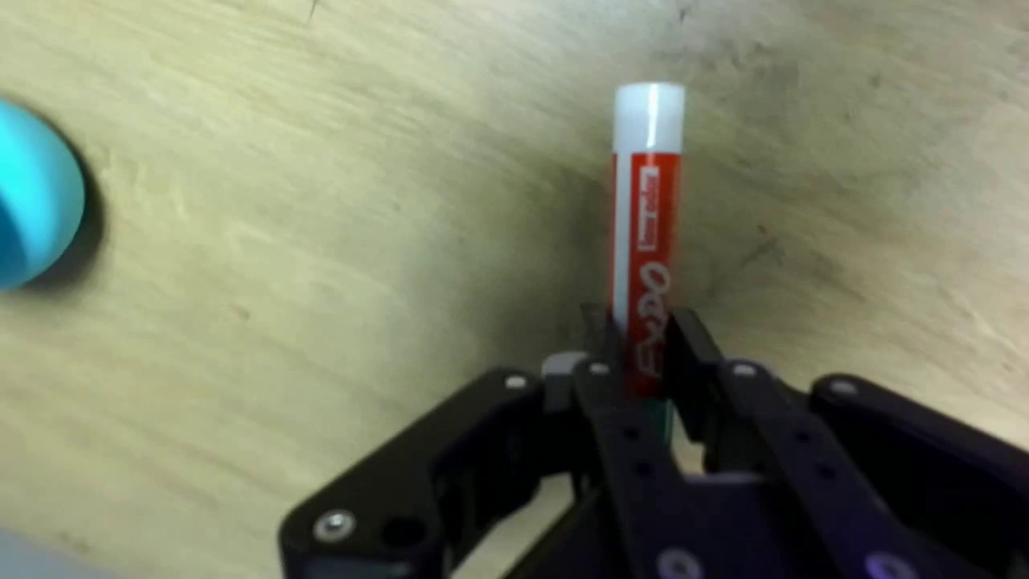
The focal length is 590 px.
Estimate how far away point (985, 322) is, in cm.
29.6
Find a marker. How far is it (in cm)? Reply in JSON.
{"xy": [648, 101], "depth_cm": 14.8}
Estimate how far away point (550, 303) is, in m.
0.314
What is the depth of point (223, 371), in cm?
35.0
